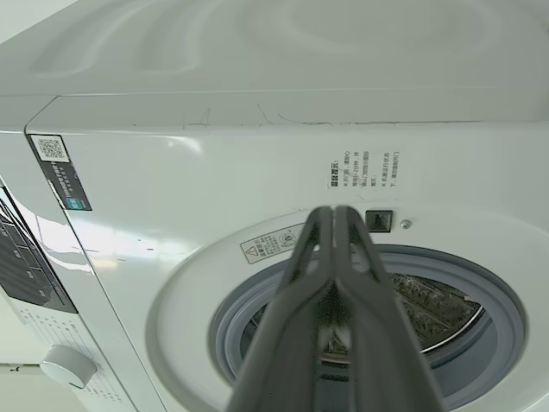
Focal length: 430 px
Q1. which is nearer, point <239, 122> or point <4, 49>
A1. Looks like point <239, 122>.

Q2. camera to point <255, 255> distance pls
A2. It's about 38.1 centimetres away.

Q3. How far back from the lens is point <464, 9>?
A3. About 47.7 centimetres.

Q4. Estimate the true distance between point <239, 122> and point <255, 255>.
A4. The distance is about 13.7 centimetres.

Q5. Estimate the camera's range to point <63, 37>.
A5. It's about 44.8 centimetres away.

Q6. Tell me how far into the scene point <492, 250> sits, measured from the camera.
A6. Somewhere near 35.3 centimetres.

